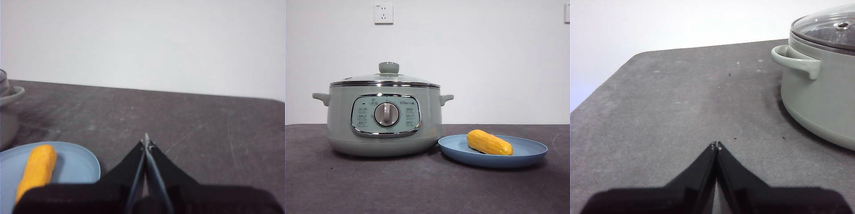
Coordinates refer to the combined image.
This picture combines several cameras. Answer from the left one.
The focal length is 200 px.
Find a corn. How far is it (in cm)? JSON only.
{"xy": [37, 171], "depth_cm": 29.1}
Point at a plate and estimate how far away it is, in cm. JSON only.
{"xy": [76, 165], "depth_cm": 35.7}
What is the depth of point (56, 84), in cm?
79.6
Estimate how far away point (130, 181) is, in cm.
8.1
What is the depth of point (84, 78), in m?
0.789
